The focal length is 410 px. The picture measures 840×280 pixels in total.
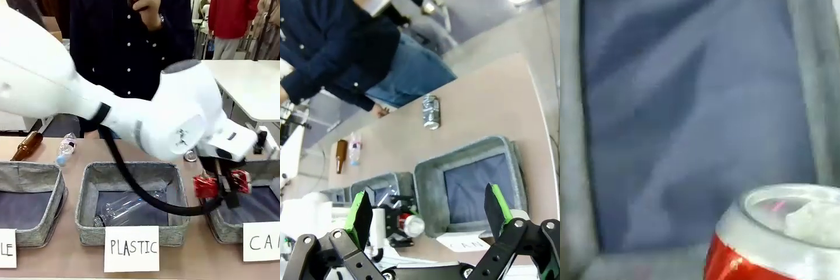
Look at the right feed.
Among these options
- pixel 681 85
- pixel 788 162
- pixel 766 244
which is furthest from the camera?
pixel 681 85

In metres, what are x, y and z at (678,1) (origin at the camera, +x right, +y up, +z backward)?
(-0.019, 0.107, -0.305)

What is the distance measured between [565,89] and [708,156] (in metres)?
0.121

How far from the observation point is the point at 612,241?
29.3 centimetres

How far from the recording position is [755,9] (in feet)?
0.949

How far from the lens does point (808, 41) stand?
10.73 inches

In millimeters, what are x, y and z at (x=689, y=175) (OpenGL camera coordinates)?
(-7, -24, -286)

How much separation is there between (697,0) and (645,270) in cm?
20.1

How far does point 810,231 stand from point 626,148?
22.4 cm

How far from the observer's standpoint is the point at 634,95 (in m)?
0.304

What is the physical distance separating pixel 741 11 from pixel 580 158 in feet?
0.529

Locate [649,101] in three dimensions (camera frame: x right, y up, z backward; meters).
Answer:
(-0.038, 0.028, -0.300)

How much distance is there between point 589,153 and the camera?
1.007 feet

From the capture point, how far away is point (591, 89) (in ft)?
1.028

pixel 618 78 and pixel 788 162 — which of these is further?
pixel 618 78

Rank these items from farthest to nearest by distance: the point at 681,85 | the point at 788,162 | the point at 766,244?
the point at 681,85 → the point at 788,162 → the point at 766,244

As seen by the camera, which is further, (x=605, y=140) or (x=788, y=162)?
(x=605, y=140)

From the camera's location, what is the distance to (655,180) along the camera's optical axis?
0.291 meters

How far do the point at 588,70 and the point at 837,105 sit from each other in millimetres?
191

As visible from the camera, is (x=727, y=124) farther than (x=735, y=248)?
Yes

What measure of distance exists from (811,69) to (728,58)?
0.198 feet

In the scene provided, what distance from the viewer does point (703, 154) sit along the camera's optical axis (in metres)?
0.285

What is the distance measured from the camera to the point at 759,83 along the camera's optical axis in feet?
0.925
